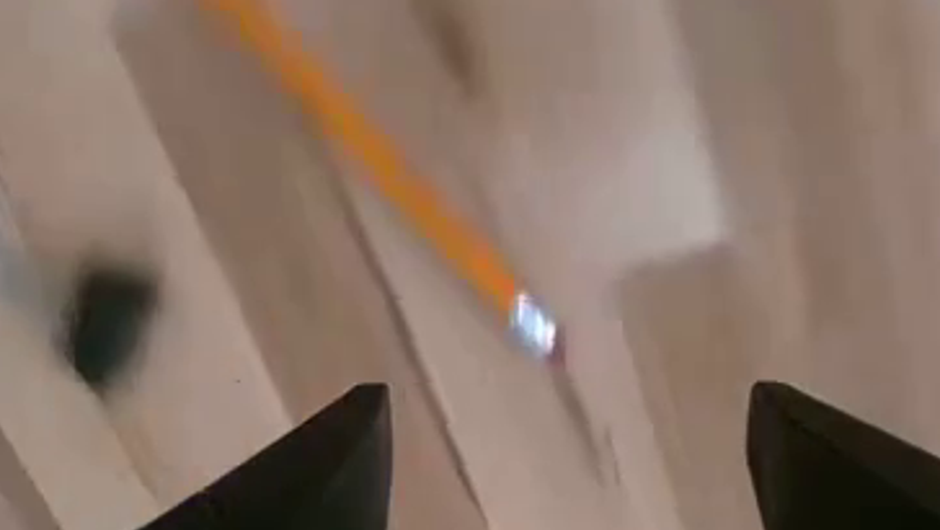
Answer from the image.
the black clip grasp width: 21 mm
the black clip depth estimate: 227 mm
